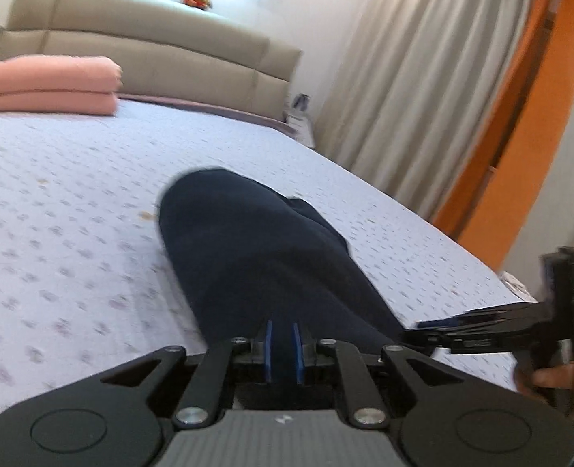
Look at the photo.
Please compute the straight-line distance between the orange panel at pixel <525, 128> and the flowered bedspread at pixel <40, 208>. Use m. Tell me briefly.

Best guess: 1.80 m.

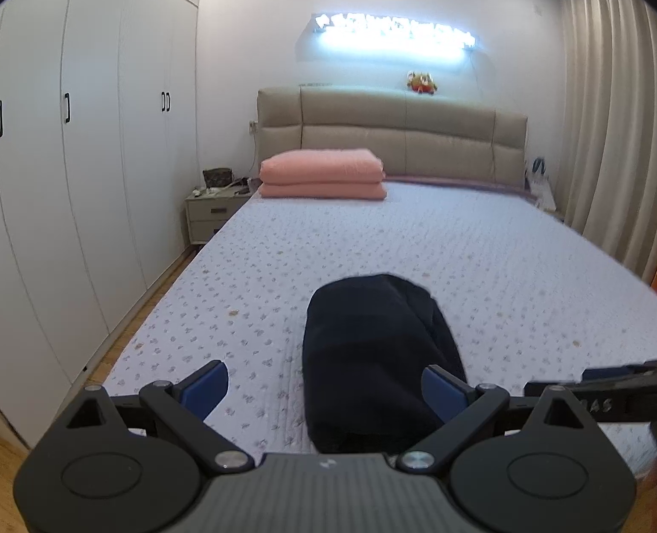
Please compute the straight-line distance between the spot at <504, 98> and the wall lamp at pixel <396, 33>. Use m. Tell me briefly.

Best guess: 0.96 m.

